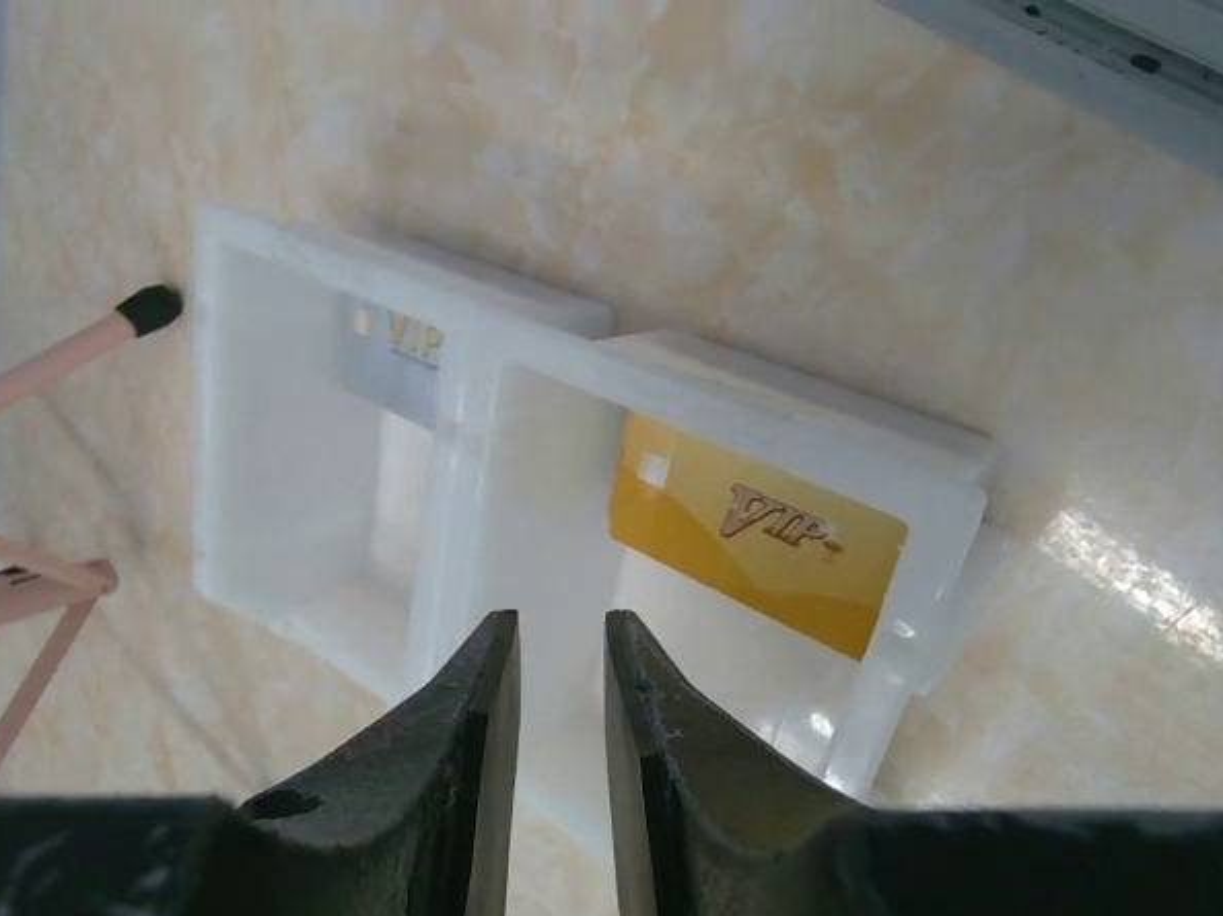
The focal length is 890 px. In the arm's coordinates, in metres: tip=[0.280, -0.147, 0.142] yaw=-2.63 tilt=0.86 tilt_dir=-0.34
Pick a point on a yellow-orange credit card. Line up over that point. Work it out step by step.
Yellow-orange credit card: pixel (775, 540)
Where the gripper would land: (809, 501)
Error right in the picture: about -0.010 m
Error up in the picture: about -0.013 m
Picture right, in the arm's axes = (cos(yaw), sin(yaw)) = (cos(-2.63), sin(-2.63)) = (-0.872, -0.490)
Picture up, in the arm's axes = (-sin(yaw), cos(yaw)) = (0.490, -0.872)
Move = error right * picture right + error up * picture up = -0.010 * (-0.872, -0.490) + (-0.013) * (0.490, -0.872) = (0.002, 0.016) m
Target = tip + move = (0.280, -0.147) + (0.002, 0.016) = (0.282, -0.131) m
Distance to move = sqrt(0.002^2 + 0.016^2) = 0.016 m
Lined up to begin with (within 0.02 m)? 0.016 < 0.02, so yes
